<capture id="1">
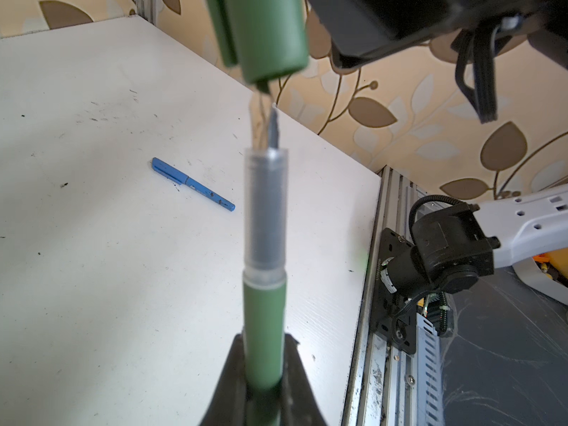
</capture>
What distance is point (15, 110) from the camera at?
29.8 centimeters
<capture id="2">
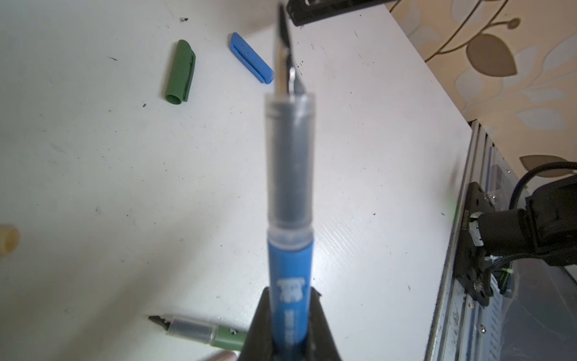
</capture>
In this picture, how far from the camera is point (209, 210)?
17.2 centimeters
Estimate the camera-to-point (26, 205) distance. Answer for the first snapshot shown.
24.5 centimeters
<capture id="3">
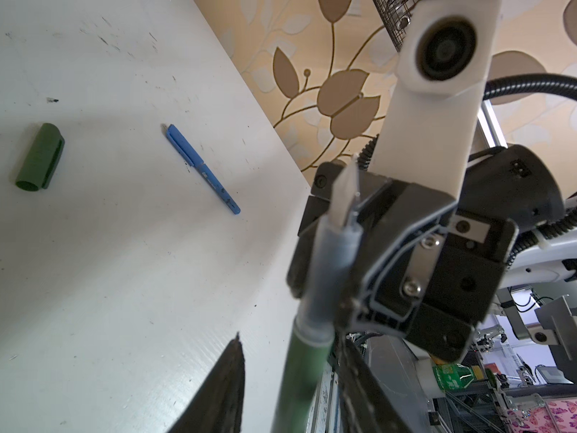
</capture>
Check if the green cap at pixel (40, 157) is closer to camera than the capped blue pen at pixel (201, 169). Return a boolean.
true
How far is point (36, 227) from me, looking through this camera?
17.9 centimeters
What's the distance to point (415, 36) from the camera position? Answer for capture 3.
10.6 centimeters
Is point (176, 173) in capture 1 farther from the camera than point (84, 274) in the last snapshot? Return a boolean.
true
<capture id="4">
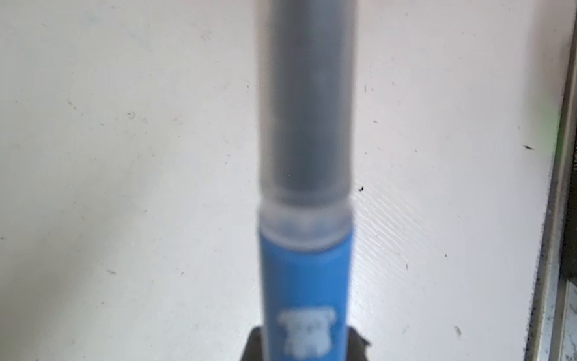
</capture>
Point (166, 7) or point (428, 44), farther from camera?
point (428, 44)
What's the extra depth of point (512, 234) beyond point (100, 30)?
8.4 centimeters
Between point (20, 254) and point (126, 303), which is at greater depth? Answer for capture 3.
point (126, 303)
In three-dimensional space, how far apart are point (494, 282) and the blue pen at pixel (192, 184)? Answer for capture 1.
62.5 centimeters
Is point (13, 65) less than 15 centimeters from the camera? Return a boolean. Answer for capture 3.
false
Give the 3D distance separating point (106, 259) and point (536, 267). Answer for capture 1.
79.4 centimeters
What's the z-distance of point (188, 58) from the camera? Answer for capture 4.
22.2 centimeters
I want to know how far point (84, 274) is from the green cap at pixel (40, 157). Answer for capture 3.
9.1 centimeters
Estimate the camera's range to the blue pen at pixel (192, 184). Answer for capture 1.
34.4 centimeters
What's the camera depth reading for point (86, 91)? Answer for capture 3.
25.2 centimeters
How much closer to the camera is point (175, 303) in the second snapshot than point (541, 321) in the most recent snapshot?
13.7 centimeters
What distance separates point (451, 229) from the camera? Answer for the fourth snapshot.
27.0 centimeters
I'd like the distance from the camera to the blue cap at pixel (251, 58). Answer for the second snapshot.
22.3 centimeters
